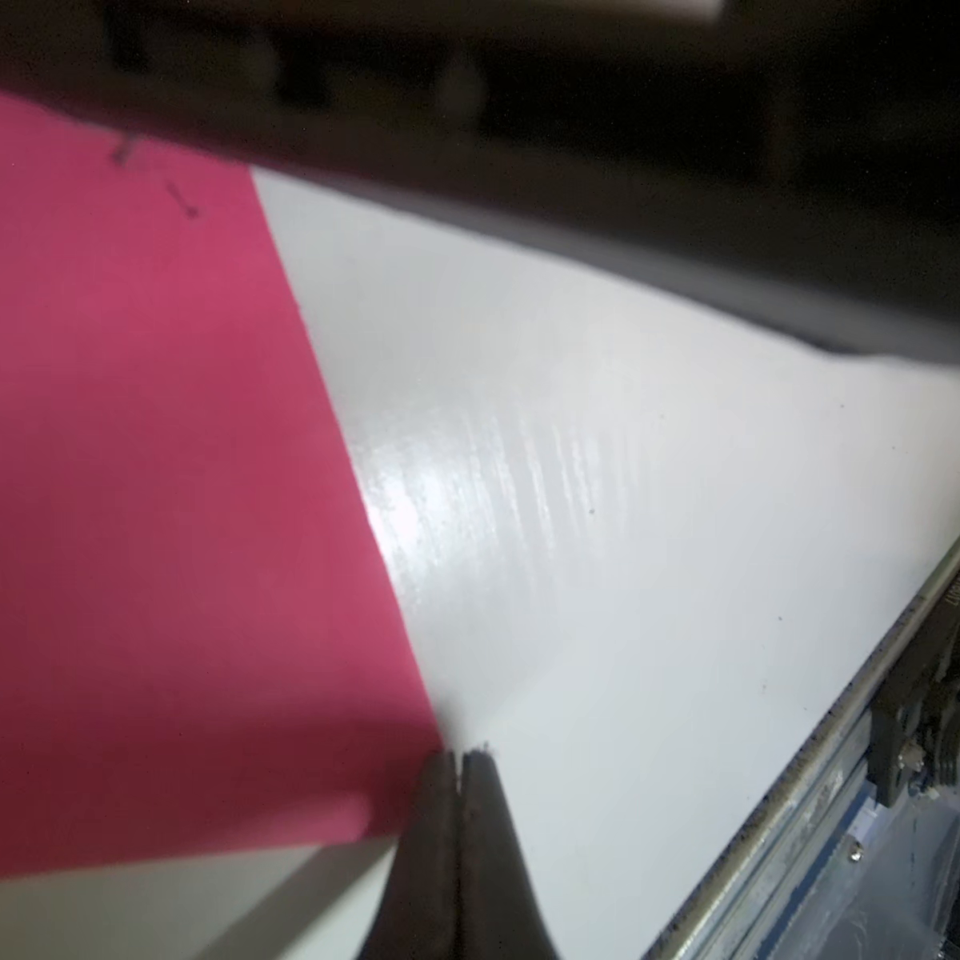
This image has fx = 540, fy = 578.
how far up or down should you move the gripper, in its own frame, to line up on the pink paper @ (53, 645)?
up 4.3 cm
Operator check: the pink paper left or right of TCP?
left
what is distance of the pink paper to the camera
around 6.3 cm
